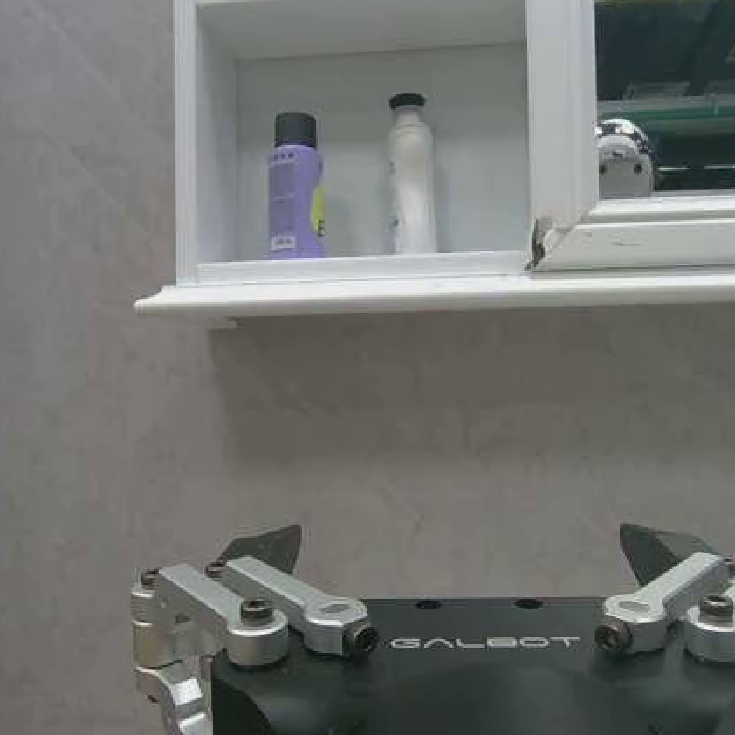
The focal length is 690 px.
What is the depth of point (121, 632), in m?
0.637
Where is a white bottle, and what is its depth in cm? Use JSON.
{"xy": [411, 137], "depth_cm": 55.8}
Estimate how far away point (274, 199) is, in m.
0.529
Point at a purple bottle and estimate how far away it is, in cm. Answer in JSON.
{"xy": [294, 161], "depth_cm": 52.4}
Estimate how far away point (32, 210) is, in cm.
63.3
